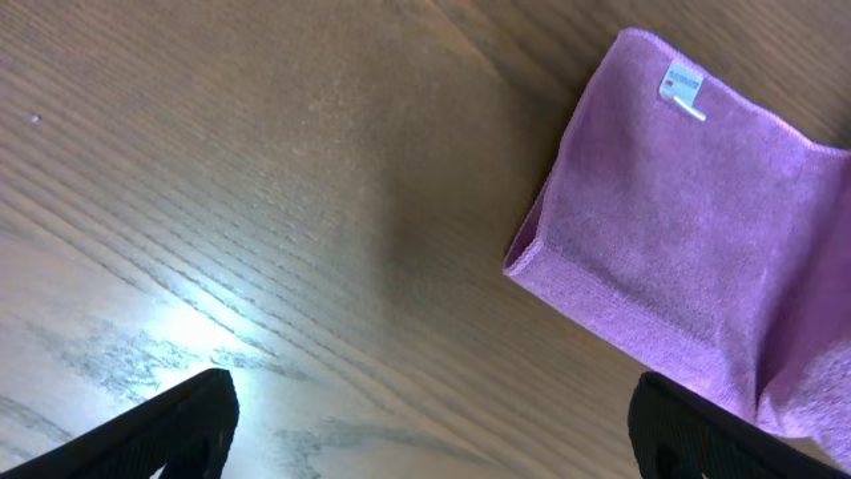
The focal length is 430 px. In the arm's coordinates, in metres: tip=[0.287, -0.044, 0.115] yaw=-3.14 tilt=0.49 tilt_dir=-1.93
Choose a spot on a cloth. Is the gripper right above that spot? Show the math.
Cloth: at (681, 245)
Going straight down, the gripper lands at: (380, 307)
Gap right in the picture ≈ 0.158 m
Gap up in the picture ≈ 0.033 m
Picture right, in the arm's axes = (cos(yaw), sin(yaw)) = (cos(-3.14), sin(-3.14)) = (-1.000, -0.002)
Picture up, in the arm's axes = (-sin(yaw), cos(yaw)) = (0.002, -1.000)
Move = gap right · picture right + gap up · picture up = 0.158 · (-1.000, -0.002) + 0.033 · (0.002, -1.000) = (-0.158, -0.033) m
New position = tip + move = (0.287, -0.044) + (-0.158, -0.033) = (0.129, -0.077) m
Length of the move = √((-0.158)² + (-0.033)²) = 0.161 m
Lined up (within 0.02 m)? 0.161 ≥ 0.02, so no
